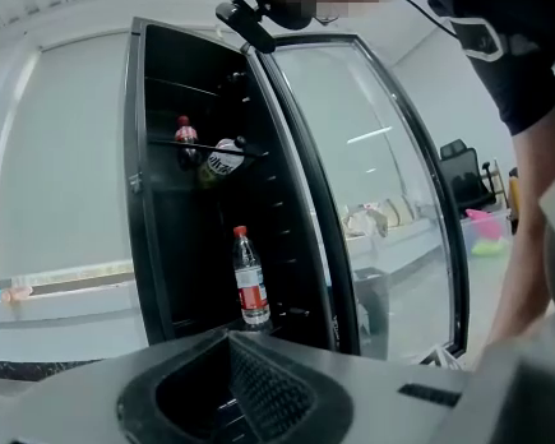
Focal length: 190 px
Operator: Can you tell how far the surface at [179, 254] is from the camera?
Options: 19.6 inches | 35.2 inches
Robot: 19.6 inches
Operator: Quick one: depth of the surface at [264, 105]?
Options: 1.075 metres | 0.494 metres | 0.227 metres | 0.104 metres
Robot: 0.494 metres
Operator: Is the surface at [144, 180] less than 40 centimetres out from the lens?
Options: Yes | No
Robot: Yes
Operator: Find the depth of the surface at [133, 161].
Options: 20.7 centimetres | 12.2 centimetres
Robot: 20.7 centimetres
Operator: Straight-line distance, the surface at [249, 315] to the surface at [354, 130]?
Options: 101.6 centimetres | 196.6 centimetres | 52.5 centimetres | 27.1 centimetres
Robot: 196.6 centimetres
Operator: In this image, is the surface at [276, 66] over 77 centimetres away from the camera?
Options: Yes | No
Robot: No
